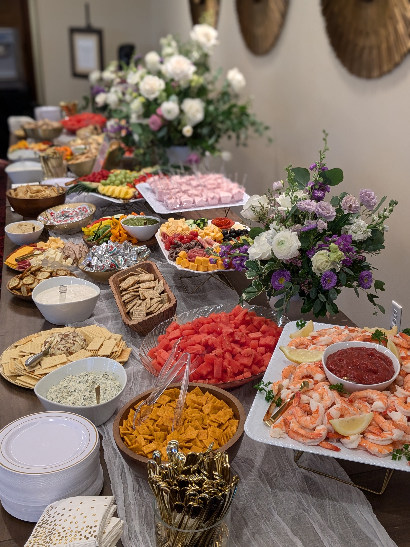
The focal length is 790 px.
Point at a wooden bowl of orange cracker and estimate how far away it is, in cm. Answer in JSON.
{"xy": [187, 432], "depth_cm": 163.1}
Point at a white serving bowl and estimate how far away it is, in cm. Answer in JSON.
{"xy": [75, 370], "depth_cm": 183.0}
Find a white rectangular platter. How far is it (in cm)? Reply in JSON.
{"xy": [180, 209], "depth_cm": 266.2}
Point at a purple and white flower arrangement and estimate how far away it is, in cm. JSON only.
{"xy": [313, 240], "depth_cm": 193.2}
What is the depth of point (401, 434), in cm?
153.3
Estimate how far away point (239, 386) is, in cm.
186.2
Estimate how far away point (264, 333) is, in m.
1.941
